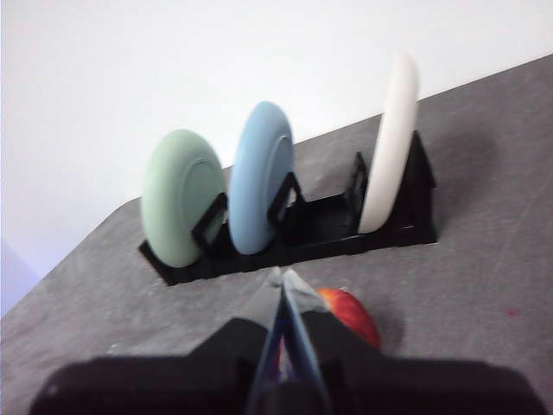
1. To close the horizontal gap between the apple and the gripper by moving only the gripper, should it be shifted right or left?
right
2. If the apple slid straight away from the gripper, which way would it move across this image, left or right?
right
